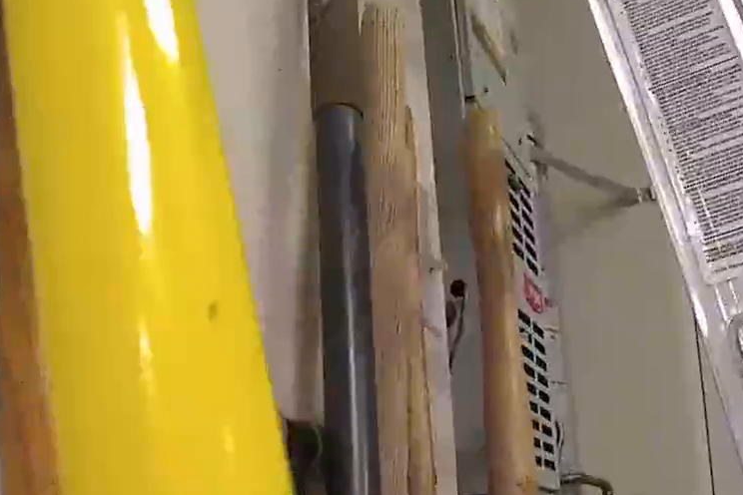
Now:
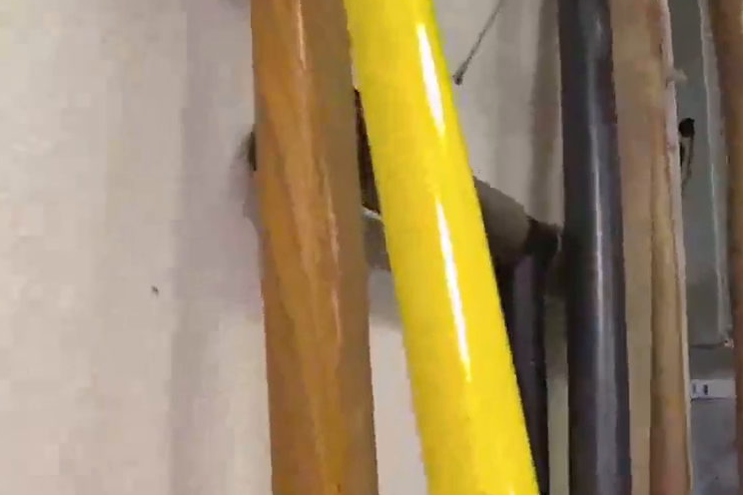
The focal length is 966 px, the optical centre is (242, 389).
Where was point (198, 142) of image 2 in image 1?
out of view
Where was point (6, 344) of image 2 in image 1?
out of view
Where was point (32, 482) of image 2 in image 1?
out of view
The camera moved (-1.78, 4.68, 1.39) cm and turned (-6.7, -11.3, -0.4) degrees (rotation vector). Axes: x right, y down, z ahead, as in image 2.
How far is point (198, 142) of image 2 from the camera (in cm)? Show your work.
In image 1: out of view, so can't triangulate
Estimated depth ≈ 34.6 cm
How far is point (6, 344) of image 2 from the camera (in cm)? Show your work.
In image 1: out of view, so can't triangulate
Estimated depth ≈ 28.4 cm
